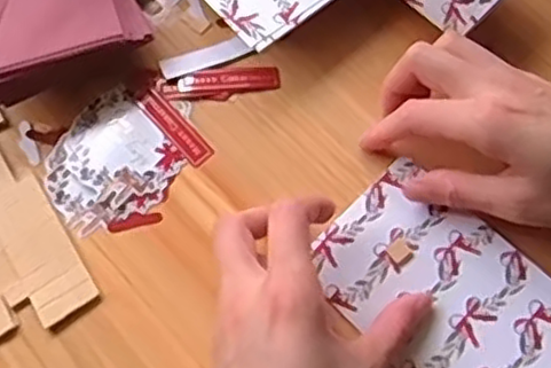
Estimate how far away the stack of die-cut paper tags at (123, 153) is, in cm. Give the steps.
Opposite edges: (57, 212), (159, 127)
Actual span ≈ 7.5 cm
Span in pixels = √((159 - 57)² + (212 - 127)²) = 133 px
Focal length ≈ 760 px
Depth = focal length × actual span / span in pixels = 760 × 7.5 / 133 = 42.9 cm
